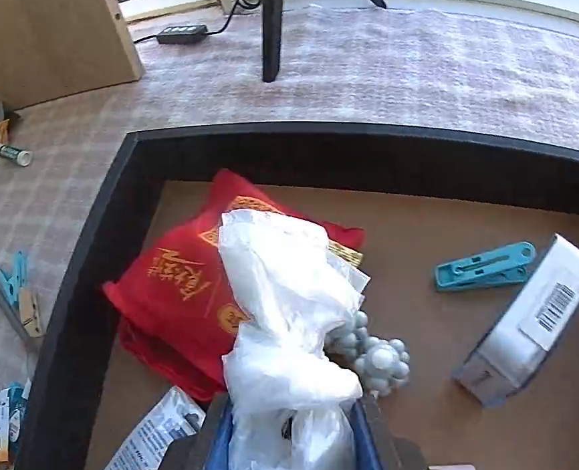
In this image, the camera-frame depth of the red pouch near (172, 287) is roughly 0.198 m.
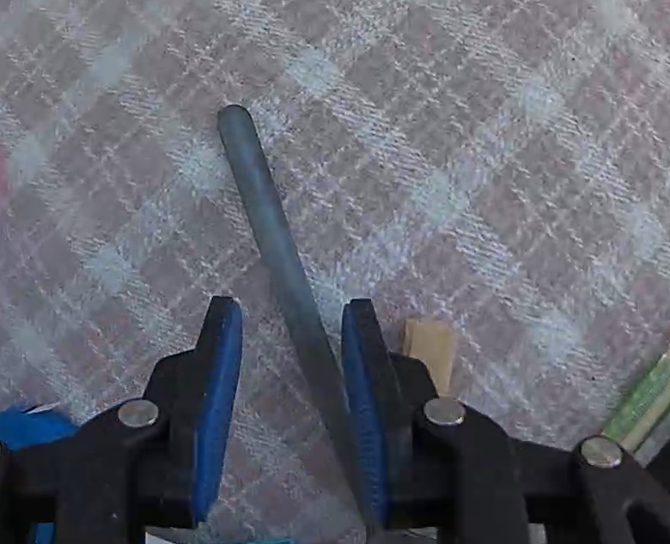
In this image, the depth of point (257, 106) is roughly 0.136 m.
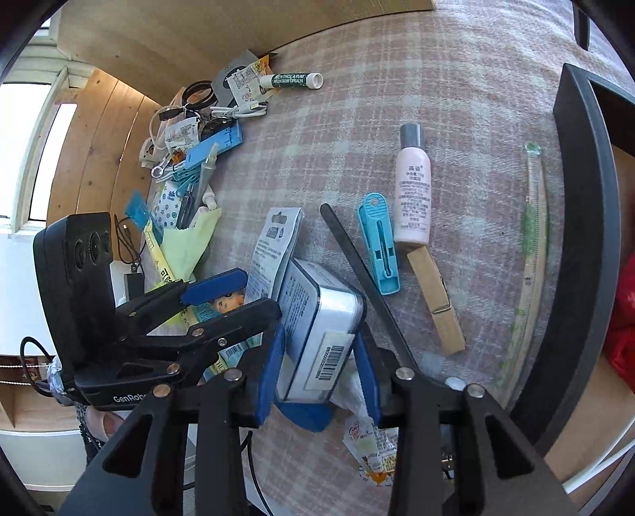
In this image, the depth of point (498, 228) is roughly 0.103 m.
